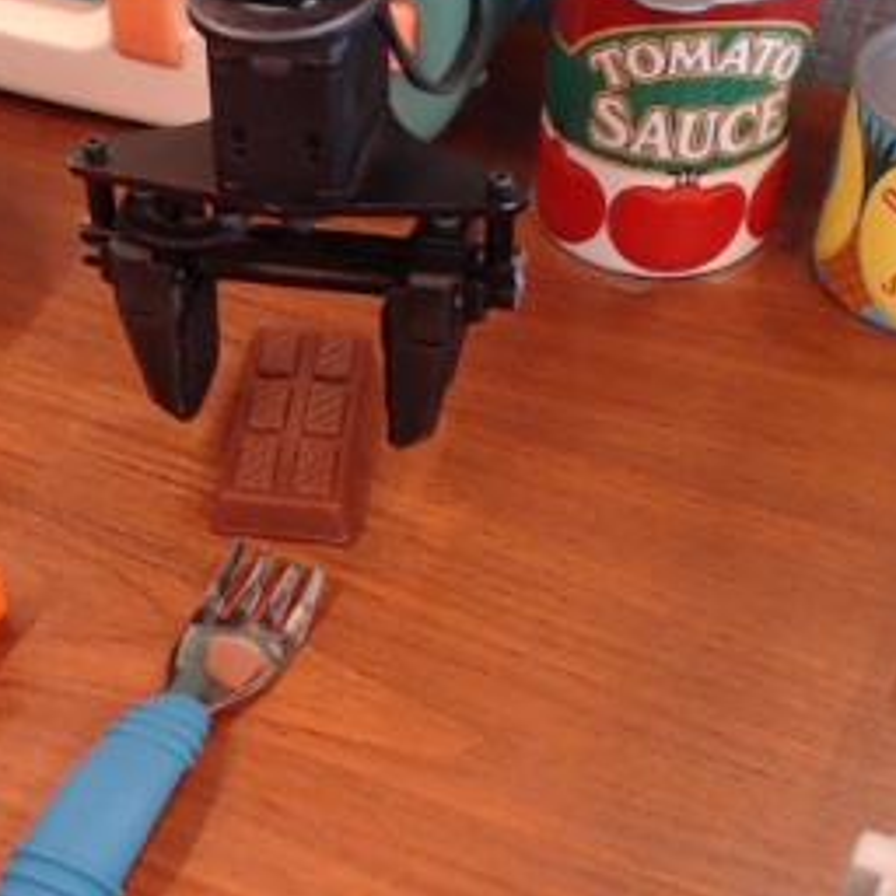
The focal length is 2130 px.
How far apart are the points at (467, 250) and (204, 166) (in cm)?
6.1
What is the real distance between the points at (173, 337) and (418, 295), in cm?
6.2
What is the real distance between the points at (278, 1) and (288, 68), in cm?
1.5
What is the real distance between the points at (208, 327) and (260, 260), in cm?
3.9
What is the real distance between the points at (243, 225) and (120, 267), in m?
0.03
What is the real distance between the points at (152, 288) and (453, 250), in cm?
7.0
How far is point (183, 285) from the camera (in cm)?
49.5
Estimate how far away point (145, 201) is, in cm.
48.4
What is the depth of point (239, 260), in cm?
48.6
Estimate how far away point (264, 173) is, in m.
0.46
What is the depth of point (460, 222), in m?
0.47
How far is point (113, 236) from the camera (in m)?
0.48
